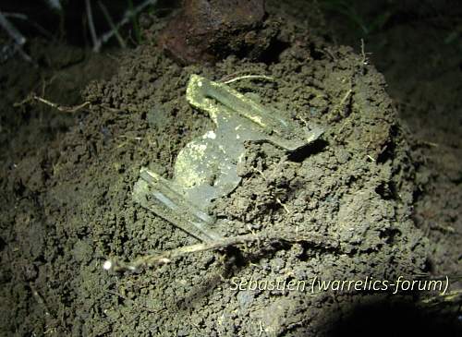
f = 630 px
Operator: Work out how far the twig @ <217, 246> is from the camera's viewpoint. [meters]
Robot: Maybe 0.226 m.
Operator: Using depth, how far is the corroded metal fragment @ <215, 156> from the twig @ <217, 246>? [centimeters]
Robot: It comes to 3.4 cm.
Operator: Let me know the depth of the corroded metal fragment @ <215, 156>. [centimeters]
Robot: 23.8 cm.
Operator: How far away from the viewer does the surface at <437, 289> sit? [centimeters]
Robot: It's 24.8 cm away.
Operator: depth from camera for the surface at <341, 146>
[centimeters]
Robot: 24.3 cm from the camera.
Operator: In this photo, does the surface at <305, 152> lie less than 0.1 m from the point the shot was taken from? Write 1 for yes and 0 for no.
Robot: 0
